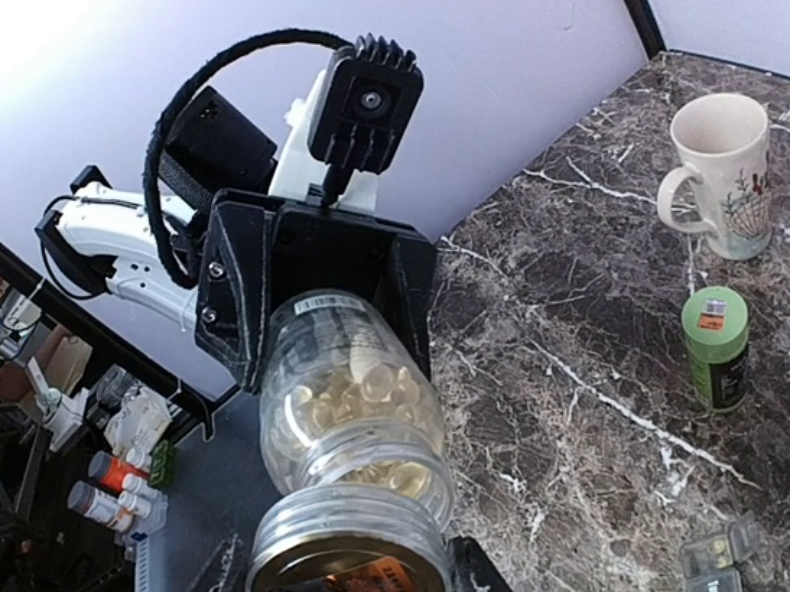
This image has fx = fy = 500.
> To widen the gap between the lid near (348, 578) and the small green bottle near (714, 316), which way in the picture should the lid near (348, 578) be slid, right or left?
left
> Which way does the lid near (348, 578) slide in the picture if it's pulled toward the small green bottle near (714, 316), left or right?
right
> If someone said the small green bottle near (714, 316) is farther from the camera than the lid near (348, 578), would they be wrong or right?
right
